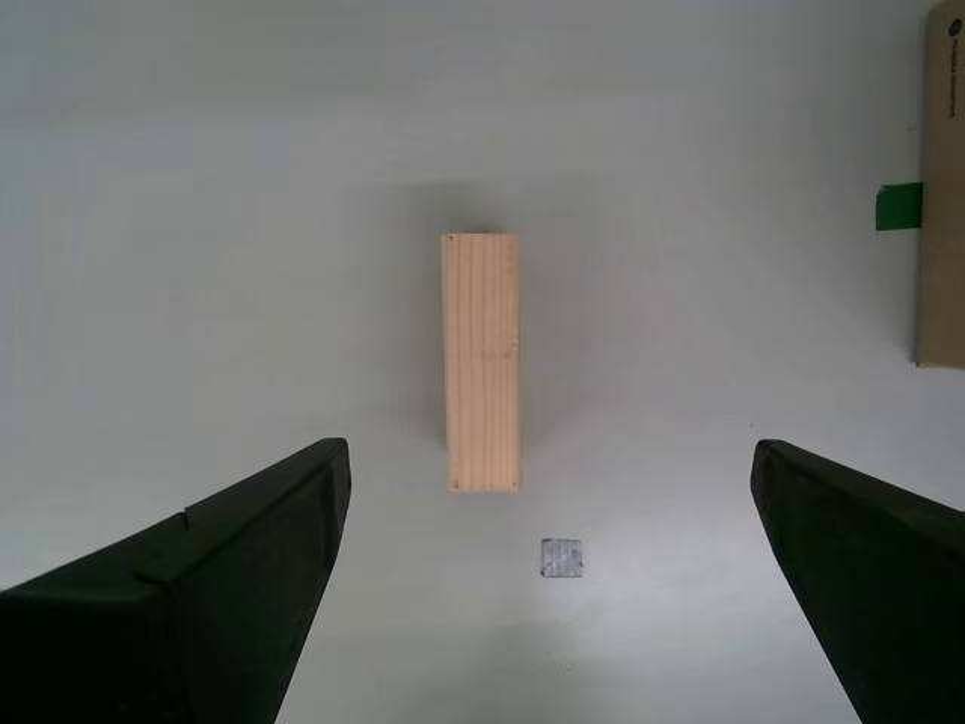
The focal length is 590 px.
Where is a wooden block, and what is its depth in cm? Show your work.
Location: (480, 263)
Opposite edges: (479, 234), (482, 490)
Size in the image = √((482 - 479)² + (490 - 234)²) = 256 px
Physical size ≈ 12.2 cm
Depth = focal length × physical size / size in the image = 590 × 12.2 / 256 = 28.1 cm
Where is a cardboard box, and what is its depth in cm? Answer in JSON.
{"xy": [943, 222], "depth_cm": 31.6}
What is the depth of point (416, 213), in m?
0.338
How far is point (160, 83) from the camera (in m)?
0.329
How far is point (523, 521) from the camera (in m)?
0.356
